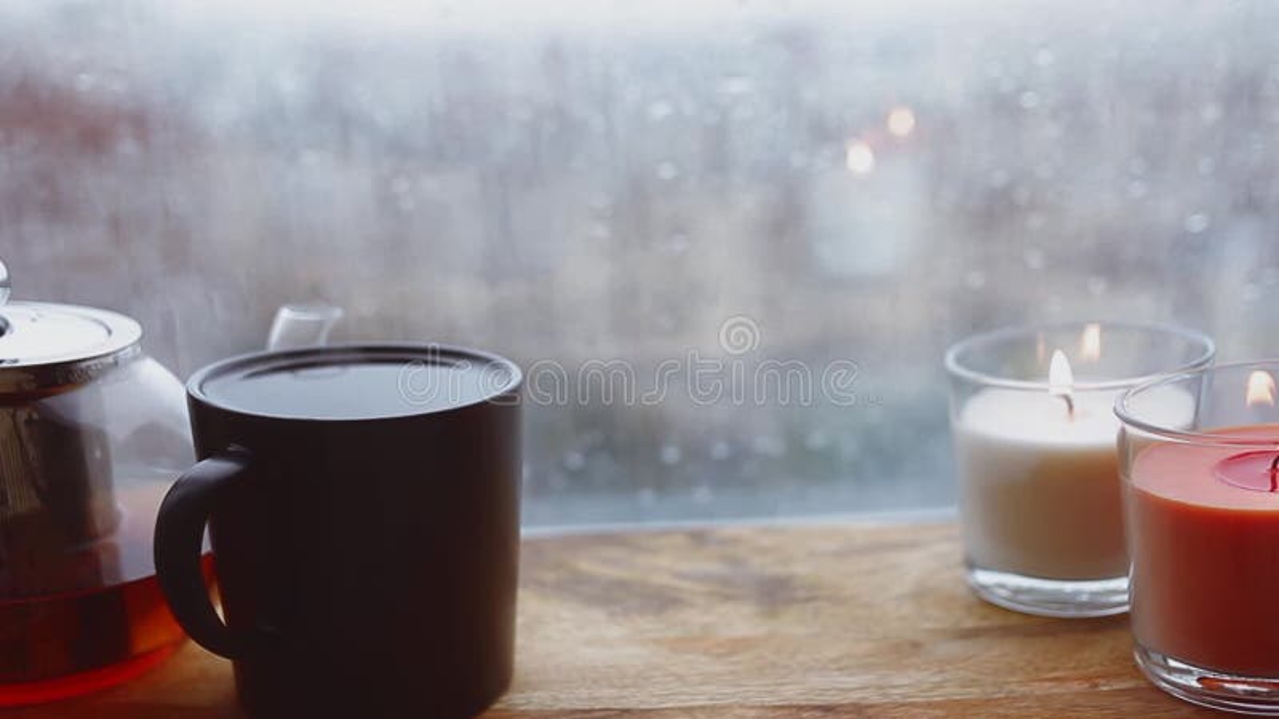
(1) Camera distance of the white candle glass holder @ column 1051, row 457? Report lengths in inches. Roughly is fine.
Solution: 21 inches
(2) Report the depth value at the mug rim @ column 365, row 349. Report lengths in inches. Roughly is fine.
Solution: 20 inches
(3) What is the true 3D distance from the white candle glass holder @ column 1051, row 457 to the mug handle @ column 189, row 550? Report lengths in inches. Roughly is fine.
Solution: 9 inches
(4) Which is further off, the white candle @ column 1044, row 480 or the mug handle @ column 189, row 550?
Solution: The white candle
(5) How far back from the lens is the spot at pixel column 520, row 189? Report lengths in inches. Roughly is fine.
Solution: 24 inches
